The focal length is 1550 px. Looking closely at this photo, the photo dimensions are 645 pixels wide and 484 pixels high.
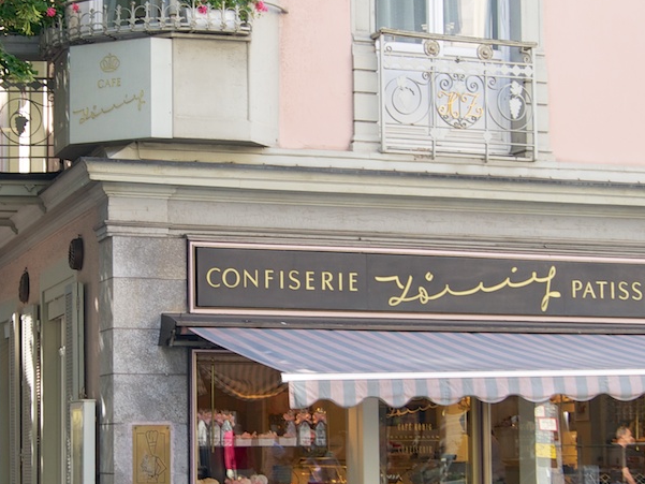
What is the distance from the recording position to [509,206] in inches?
500

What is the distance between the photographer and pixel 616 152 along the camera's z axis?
1322 centimetres

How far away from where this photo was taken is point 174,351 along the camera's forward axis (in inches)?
450

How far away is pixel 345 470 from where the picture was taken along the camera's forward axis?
12.3m

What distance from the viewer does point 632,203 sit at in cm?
1302

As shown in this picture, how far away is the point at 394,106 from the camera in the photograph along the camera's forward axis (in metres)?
12.4

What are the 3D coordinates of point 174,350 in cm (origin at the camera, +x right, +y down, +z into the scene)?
(-110, 80, 1142)

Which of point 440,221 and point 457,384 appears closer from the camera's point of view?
point 457,384

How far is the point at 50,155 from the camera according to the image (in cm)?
1249

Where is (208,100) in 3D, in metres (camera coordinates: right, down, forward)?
(-0.85, -1.05, 11.49)

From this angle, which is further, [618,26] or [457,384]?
[618,26]

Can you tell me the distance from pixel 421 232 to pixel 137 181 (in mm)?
2438

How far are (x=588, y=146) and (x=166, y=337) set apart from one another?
409 cm

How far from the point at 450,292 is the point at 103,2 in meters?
3.54

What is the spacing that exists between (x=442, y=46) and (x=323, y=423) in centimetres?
317

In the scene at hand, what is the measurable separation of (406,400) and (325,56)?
3.09 metres

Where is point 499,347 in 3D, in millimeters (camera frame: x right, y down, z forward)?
(1333, 797, 11832)

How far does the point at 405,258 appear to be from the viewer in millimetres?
12251

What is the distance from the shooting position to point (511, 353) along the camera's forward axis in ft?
38.1

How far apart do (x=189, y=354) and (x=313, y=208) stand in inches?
60.3
